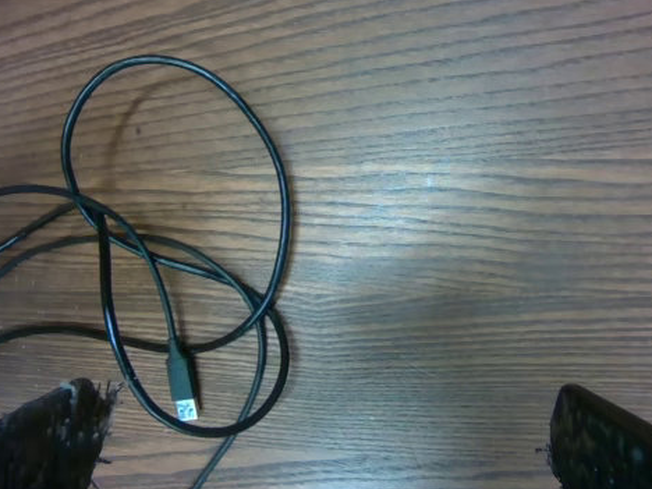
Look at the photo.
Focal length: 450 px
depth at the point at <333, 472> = 257 mm
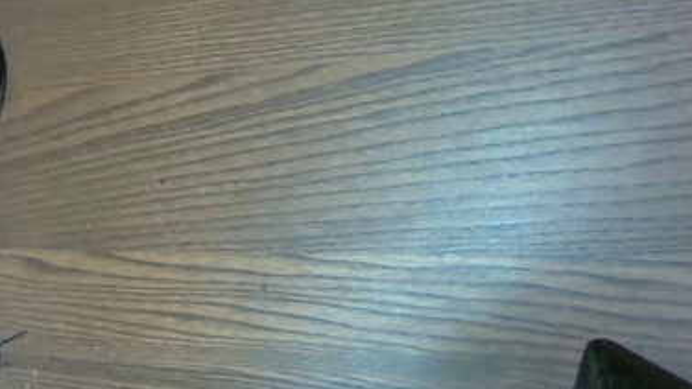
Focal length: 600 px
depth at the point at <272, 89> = 384 mm
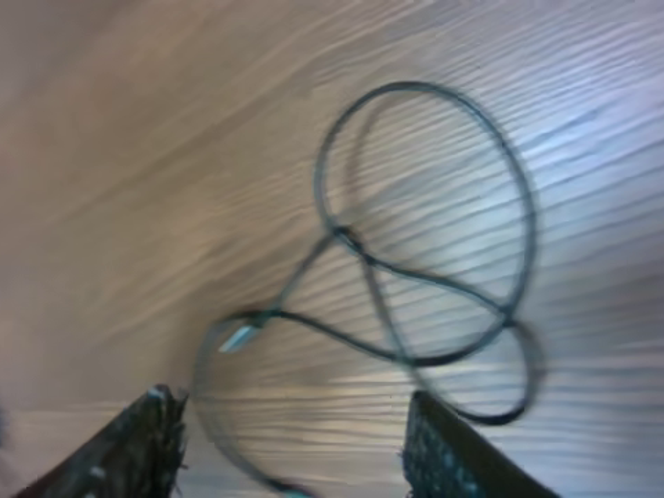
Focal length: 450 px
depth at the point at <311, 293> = 324 mm
